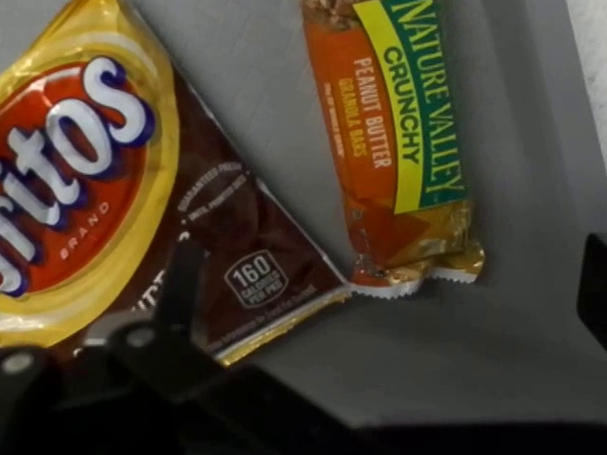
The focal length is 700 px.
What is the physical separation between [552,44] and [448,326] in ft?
0.351

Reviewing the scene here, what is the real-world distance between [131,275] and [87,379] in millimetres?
119

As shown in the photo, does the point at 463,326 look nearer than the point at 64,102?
No

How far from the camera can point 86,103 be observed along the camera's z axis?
0.653 feet

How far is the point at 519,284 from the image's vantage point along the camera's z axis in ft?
0.856

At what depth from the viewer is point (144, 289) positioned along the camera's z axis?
22.8cm

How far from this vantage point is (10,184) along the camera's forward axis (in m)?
0.210

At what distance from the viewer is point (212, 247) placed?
224mm

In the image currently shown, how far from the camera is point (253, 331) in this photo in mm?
242

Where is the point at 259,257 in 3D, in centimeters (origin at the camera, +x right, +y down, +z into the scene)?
(-1.5, 1.0, 22.9)

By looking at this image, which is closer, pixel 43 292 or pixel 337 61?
pixel 337 61

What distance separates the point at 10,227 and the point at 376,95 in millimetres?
125

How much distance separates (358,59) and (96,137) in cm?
8.2

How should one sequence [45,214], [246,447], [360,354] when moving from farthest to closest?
[360,354]
[45,214]
[246,447]

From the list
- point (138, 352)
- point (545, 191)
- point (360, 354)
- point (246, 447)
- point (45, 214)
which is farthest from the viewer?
point (360, 354)

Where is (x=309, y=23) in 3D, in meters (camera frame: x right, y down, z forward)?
(0.002, -0.063, 0.212)

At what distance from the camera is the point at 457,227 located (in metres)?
0.228

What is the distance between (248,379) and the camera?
0.096 metres

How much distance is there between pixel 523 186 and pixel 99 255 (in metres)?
0.148

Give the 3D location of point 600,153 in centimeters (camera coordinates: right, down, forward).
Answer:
(9.6, -2.4, 23.2)

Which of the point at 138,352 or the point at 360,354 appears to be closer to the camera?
the point at 138,352

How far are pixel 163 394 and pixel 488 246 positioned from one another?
0.180m

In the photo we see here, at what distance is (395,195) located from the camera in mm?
221
